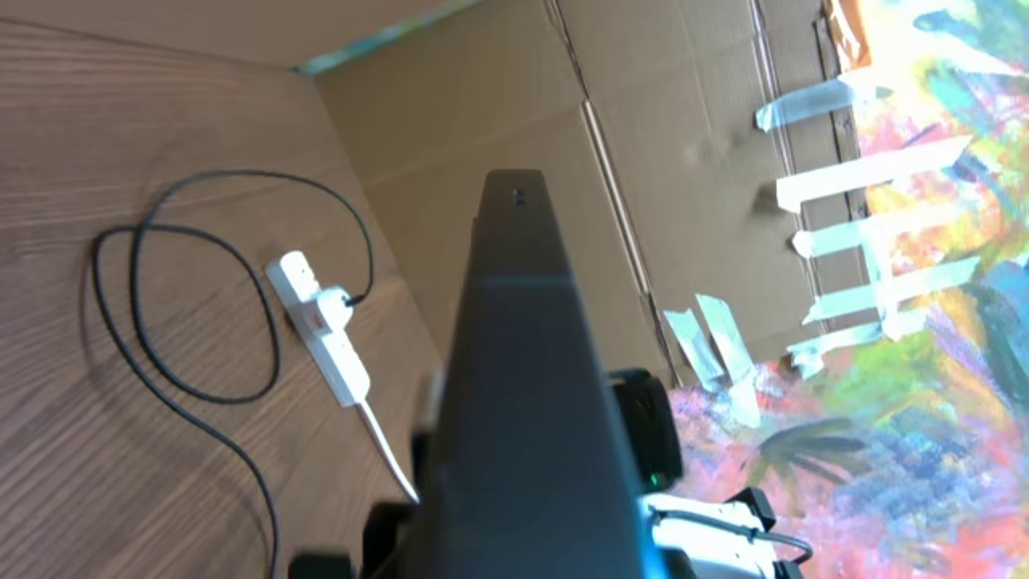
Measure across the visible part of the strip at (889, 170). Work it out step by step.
Real size ≈ 30.8 cm
Edge pixels: (777, 198), (959, 153)
Size in the image = √((959 − 777)² + (198 − 153)²) = 187 px
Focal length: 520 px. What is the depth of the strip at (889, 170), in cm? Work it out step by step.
Depth = focal length × real size ÷ size in the image = 520 × 30.8 ÷ 187 = 85.6 cm
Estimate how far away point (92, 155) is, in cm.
43.8
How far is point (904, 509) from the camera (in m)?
1.130
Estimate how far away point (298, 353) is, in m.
0.622
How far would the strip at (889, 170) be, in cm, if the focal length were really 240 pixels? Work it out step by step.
Depth = focal length × real size ÷ size in the image = 240 × 30.8 ÷ 187 = 39.5 cm
